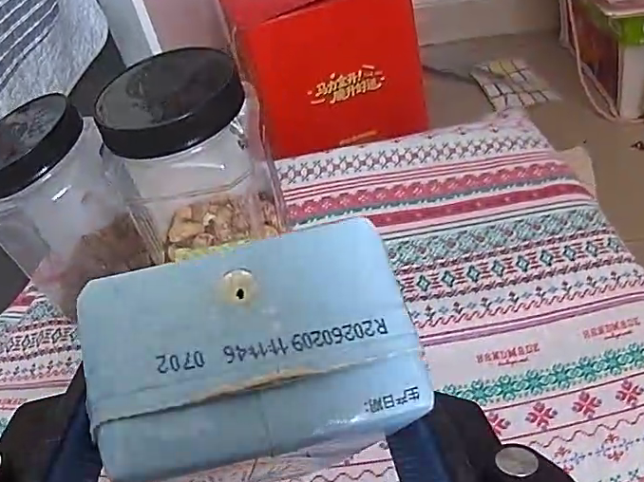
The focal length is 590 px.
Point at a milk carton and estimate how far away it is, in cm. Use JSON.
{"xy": [247, 345], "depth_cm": 8.7}
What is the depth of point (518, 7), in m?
1.102
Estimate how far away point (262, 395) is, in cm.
8.5
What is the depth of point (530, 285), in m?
0.356
